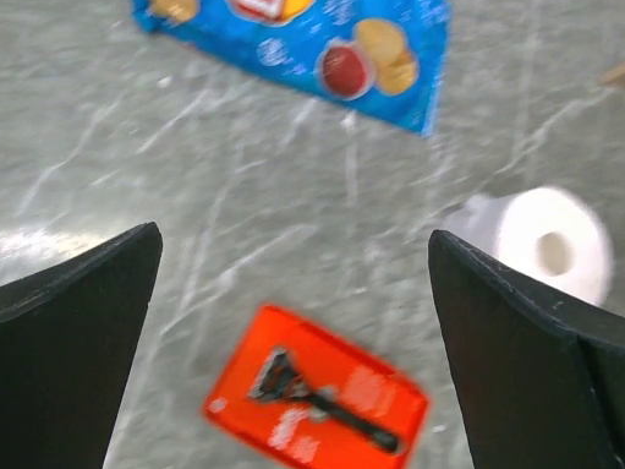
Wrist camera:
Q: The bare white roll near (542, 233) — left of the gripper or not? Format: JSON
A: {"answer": false}
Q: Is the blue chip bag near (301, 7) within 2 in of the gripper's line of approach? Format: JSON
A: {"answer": false}
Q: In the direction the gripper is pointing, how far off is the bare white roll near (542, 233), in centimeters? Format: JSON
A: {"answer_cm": 13.5}
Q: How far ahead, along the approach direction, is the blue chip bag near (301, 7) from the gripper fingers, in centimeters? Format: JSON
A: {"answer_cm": 32.3}
